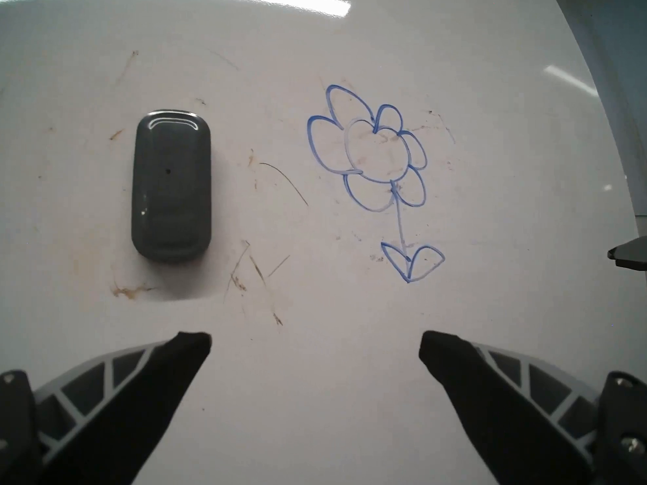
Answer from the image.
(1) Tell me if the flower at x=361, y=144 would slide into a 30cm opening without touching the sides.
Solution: yes
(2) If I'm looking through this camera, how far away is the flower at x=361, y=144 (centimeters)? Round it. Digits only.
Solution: 34
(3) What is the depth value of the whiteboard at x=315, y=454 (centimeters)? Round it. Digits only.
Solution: 27
